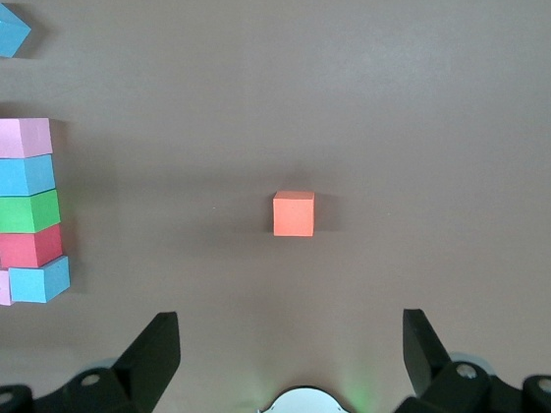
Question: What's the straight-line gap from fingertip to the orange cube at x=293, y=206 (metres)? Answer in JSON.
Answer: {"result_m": 0.428}

